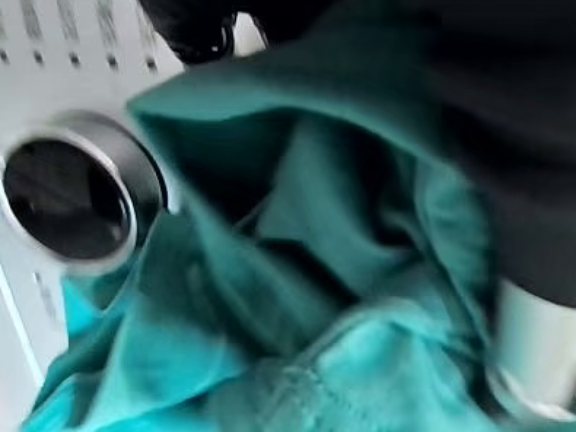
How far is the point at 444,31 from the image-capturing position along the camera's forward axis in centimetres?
6.6

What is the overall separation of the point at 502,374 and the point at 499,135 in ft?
0.21

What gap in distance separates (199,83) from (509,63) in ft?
0.23

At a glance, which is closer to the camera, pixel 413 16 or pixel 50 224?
pixel 413 16

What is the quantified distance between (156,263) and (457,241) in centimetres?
10.0

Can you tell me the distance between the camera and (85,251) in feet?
0.71

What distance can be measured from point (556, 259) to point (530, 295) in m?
0.01

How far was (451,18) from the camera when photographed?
0.206ft

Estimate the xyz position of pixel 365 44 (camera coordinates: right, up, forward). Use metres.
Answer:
(0.014, 0.031, 0.085)

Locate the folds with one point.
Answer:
(321, 359)

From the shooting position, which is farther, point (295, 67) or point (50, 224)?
point (50, 224)

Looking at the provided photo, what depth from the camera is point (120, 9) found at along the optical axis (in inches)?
7.40

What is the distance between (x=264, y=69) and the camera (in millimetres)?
97

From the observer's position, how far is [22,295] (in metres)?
0.27

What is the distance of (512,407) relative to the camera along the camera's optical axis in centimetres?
10.2

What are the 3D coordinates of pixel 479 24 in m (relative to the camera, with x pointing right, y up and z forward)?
(0.026, 0.026, 0.060)

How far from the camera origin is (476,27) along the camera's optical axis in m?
0.06

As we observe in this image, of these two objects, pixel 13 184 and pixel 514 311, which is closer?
pixel 514 311
